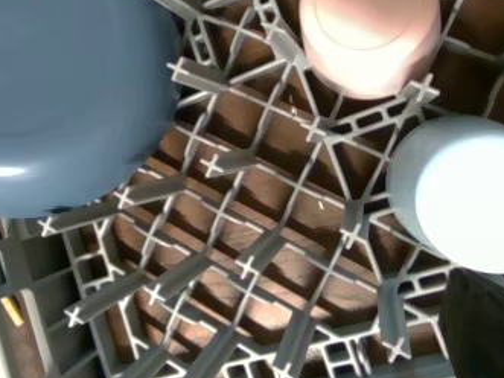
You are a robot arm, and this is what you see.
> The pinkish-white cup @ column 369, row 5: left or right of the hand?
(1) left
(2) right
2
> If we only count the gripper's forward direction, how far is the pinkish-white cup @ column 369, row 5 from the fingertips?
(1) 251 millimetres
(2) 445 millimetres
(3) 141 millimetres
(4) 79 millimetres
3
